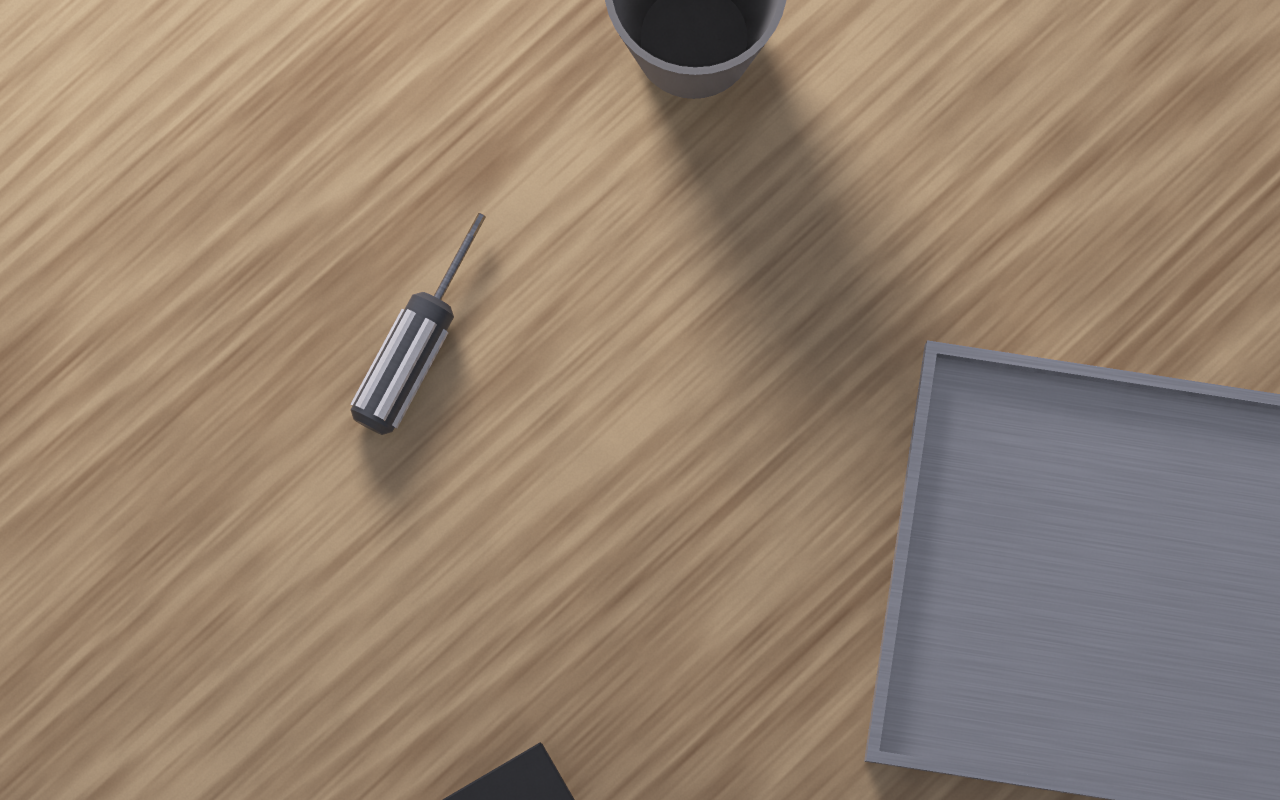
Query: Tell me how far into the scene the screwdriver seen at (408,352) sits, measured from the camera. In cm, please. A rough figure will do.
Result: 127cm.
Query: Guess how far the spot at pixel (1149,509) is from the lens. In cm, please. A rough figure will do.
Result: Estimated at 128cm.
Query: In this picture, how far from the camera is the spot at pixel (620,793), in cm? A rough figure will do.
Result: 126cm.
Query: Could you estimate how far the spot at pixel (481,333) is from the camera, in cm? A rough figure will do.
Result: About 129cm.
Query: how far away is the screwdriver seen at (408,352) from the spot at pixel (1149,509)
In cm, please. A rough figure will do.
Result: It's about 31cm.
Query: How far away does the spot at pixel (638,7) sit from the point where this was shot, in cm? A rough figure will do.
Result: Around 129cm.
